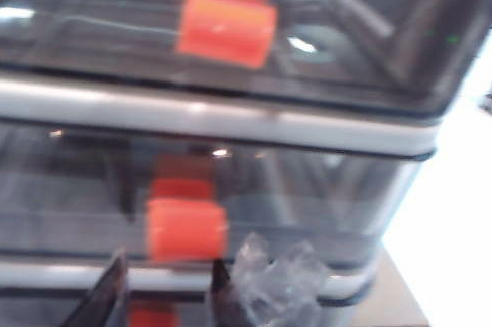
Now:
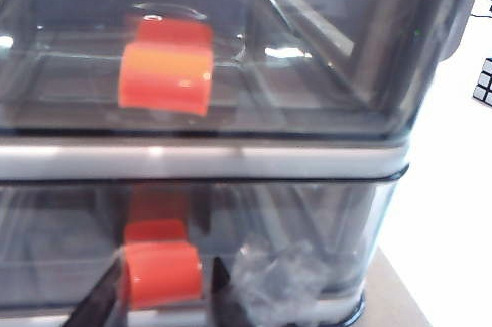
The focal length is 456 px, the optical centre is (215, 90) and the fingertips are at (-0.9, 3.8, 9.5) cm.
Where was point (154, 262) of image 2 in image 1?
[178, 218]
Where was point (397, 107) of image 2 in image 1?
[434, 88]
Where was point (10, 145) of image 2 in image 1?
[54, 85]
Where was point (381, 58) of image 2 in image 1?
[425, 35]
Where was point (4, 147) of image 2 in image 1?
[48, 86]
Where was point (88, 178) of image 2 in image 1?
[124, 127]
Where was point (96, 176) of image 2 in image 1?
[133, 125]
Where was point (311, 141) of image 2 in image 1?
[349, 111]
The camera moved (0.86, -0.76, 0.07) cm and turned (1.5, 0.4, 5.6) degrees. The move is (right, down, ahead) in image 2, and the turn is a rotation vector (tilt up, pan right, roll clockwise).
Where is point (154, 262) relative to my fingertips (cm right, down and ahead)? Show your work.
Same point in image 1: (178, 218)
Lens distortion: small
Corrected for the turn = (178, 218) rotated by (-1.5, -0.4, -5.6) degrees = (188, 234)
Shift in x = 188 - 154 = 34 px
Pixels from centre = 188 - 215 = -27 px
Depth = (focal length * move right - pixels from centre * move ahead) / shift = (456 * 0.86 - (-27) * 0.07) / 34 = (392.16 - (-1.89)) / 34 = 394.05 / 34 = 11.6 cm
Right of the camera = (x - centre x) * depth / focal length = (154 - 215) * 11.6 / 456 = -1.6 cm
Down from the camera = (y - centre y) * depth / focal length = (262 - 90) * 11.6 / 456 = 4.4 cm
Offset = (right, down, depth) - fingertips = (-1.6, 4.4, 11.6) - (-0.9, 3.8, 9.5) = (-0.7, 0.6, 2.1) cm
If I closed now, would that point be between the fingertips? no
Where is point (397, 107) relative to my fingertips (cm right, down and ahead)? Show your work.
Same point in image 1: (434, 88)
Lens distortion: small
Corrected for the turn = (434, 88) rotated by (-1.5, -0.4, -5.6) degrees = (429, 79)
Shift in x = 429 - 397 = 32 px
Pixels from centre = 429 - 215 = 214 px
Depth = (focal length * move right - pixels from centre * move ahead) / shift = (456 * 0.86 - 214 * 0.07) / 32 = (392.16 - 14.98) / 32 = 377.18 / 32 = 11.8 cm
Right of the camera = (x - centre x) * depth / focal length = (397 - 215) * 11.8 / 456 = 4.7 cm
Down from the camera = (y - centre y) * depth / focal length = (107 - 90) * 11.8 / 456 = 0.4 cm
Offset = (right, down, depth) - fingertips = (4.7, 0.4, 11.8) - (-0.9, 3.8, 9.5) = (5.6, -3.4, 2.3) cm
If I closed now, would that point be between the fingertips? no
